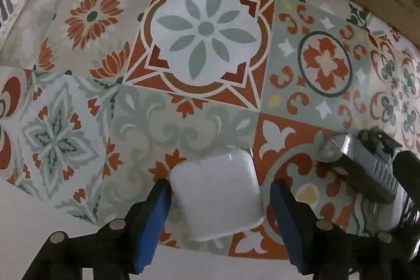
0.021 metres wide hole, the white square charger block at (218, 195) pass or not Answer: no
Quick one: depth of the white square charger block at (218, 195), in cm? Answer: It's roughly 10.5 centimetres from the lens.
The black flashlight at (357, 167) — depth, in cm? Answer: Roughly 11.4 centimetres.
